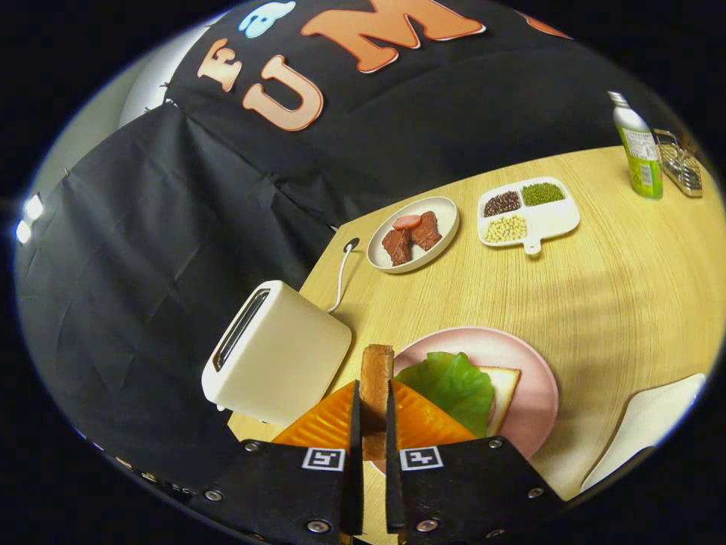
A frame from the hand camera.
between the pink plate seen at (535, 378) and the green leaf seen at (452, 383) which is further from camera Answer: The farther one is the green leaf.
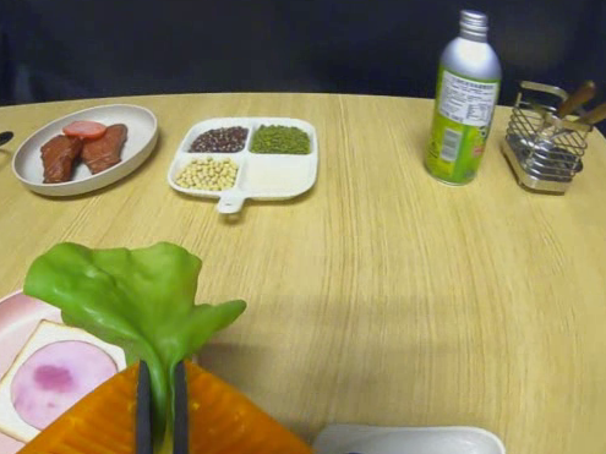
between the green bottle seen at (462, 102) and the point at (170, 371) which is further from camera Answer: The farther one is the green bottle seen at (462, 102).
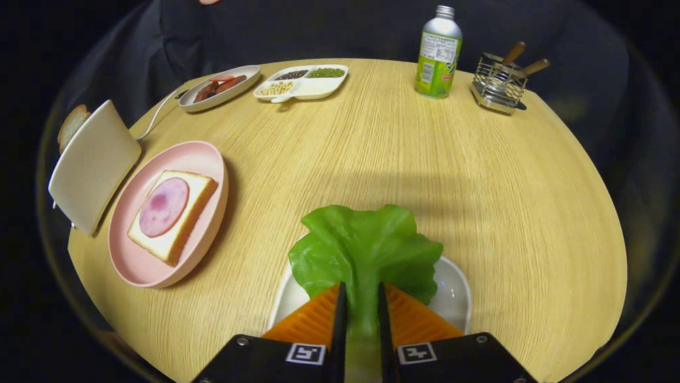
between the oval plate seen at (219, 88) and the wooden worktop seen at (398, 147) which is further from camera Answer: The farther one is the oval plate.
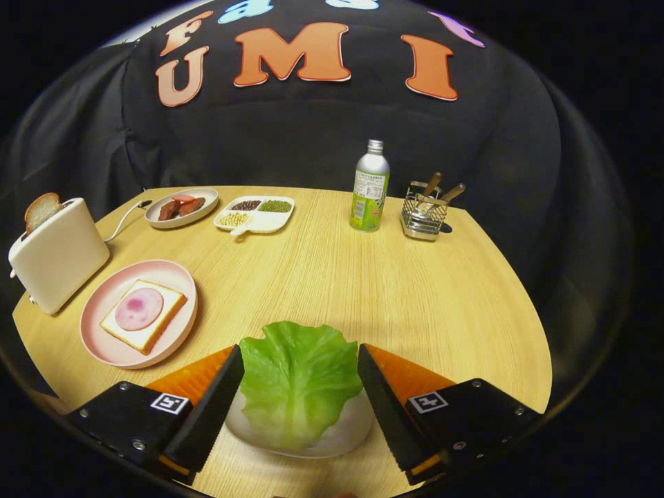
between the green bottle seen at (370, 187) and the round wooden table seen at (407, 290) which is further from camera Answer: The farther one is the green bottle.
